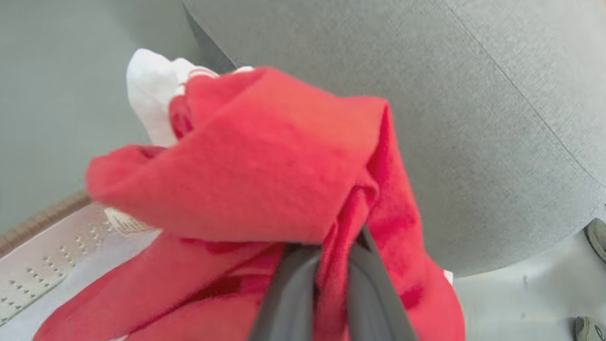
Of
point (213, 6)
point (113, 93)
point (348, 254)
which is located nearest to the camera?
point (348, 254)

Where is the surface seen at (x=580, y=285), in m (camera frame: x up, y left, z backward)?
(-0.292, -0.702, -0.718)

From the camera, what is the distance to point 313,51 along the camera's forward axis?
0.322 metres

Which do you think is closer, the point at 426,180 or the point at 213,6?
the point at 426,180

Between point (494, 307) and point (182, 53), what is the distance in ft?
2.415

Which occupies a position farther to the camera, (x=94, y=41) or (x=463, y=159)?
(x=94, y=41)

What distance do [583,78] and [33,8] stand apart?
682mm

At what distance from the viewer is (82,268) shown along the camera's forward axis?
291 mm

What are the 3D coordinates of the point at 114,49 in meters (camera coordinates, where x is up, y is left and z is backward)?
(0.178, 0.277, -0.476)

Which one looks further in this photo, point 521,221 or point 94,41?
point 94,41

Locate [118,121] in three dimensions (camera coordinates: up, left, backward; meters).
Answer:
(0.065, 0.245, -0.430)

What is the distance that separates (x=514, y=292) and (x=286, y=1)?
69.9 cm

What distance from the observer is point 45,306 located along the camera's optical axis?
0.878ft

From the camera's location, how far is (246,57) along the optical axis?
389mm

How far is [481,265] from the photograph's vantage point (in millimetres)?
339

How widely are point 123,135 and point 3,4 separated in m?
0.249

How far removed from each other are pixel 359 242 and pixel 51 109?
46.4 cm

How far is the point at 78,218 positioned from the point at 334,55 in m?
0.263

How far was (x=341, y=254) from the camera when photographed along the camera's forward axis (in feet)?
0.257

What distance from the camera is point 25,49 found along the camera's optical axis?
1.363 ft

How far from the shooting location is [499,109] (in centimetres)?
26.3

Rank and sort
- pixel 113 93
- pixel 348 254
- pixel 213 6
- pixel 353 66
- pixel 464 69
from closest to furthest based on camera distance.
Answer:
pixel 348 254 → pixel 464 69 → pixel 353 66 → pixel 213 6 → pixel 113 93

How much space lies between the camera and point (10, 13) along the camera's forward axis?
42.8 cm
